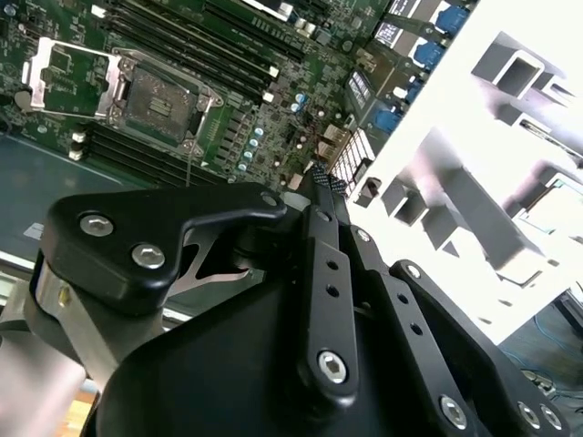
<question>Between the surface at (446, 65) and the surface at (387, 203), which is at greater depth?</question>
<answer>surface at (387, 203)</answer>
